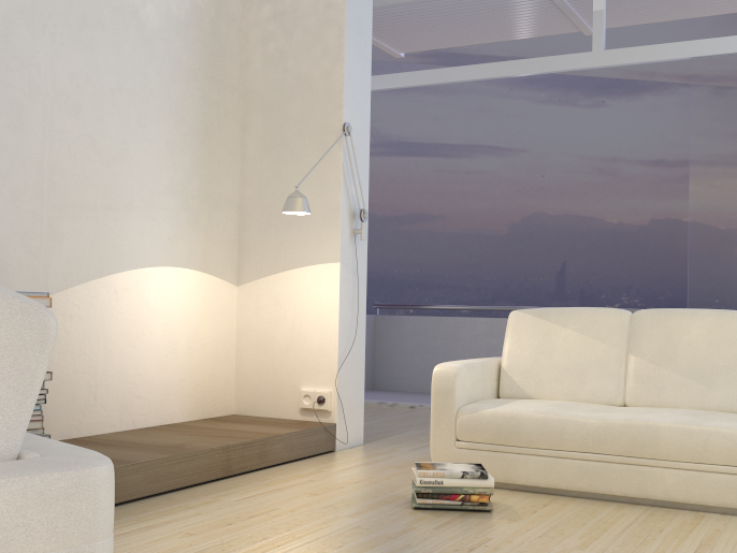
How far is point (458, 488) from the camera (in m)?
4.008
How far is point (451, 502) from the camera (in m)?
4.010
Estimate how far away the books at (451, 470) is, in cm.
402.2
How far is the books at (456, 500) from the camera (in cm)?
402.0
